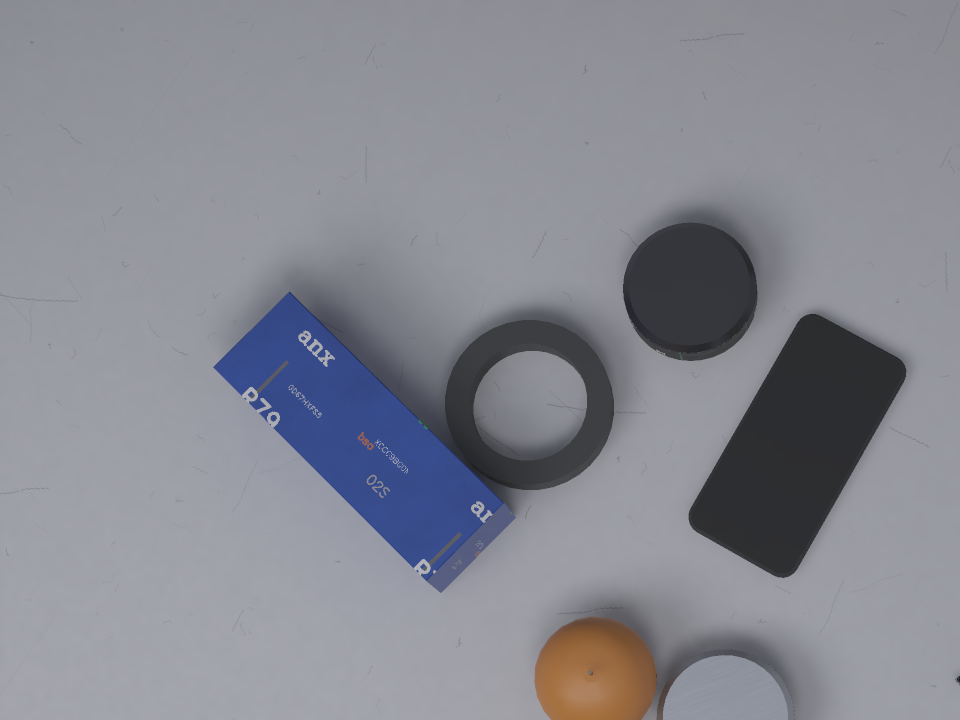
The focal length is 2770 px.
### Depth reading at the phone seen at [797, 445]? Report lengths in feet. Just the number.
6

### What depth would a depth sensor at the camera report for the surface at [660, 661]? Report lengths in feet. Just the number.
6

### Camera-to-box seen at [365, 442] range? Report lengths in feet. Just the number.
6

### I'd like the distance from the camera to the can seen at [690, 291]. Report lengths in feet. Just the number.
6

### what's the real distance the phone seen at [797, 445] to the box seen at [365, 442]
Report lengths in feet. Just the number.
1

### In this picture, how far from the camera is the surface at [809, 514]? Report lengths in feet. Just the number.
6

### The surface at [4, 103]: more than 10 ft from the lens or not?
nope

